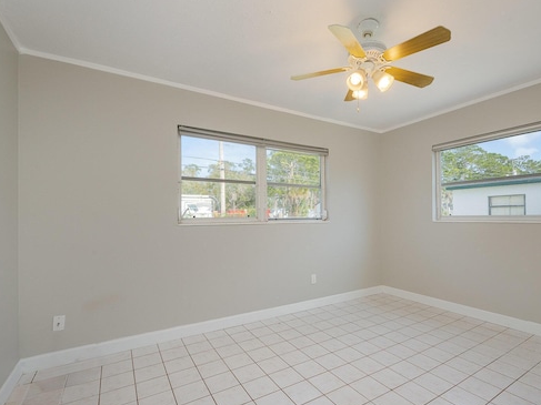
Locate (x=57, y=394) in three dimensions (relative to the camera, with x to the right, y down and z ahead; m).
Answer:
(-1.46, 1.34, 2.02)

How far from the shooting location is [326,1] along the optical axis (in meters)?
1.75

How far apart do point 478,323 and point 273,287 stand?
2360mm

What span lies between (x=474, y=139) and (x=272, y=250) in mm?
2771

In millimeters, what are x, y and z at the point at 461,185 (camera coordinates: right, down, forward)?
(2448, -206, 3296)

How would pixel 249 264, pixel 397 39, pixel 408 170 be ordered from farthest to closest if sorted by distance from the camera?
pixel 408 170 > pixel 249 264 > pixel 397 39

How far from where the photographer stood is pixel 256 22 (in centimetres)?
200

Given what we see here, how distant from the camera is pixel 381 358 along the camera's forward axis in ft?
7.33

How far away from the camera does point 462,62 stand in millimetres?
2316

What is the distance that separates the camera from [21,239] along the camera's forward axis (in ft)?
7.80

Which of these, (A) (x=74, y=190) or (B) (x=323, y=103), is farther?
(B) (x=323, y=103)

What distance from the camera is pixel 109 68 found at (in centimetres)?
271

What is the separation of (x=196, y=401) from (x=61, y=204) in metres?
1.92

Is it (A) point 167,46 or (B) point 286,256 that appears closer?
(A) point 167,46

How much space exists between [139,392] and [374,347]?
1.94 m

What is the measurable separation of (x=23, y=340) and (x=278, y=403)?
206cm

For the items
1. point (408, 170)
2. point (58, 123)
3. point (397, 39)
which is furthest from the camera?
point (408, 170)

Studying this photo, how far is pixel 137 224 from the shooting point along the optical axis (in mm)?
2745

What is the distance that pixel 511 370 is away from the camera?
1.95 meters

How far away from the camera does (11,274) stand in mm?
2217

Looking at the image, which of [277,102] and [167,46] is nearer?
[167,46]

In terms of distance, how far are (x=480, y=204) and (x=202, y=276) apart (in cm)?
333

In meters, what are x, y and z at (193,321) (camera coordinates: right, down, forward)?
(-0.77, 1.24, 2.92)
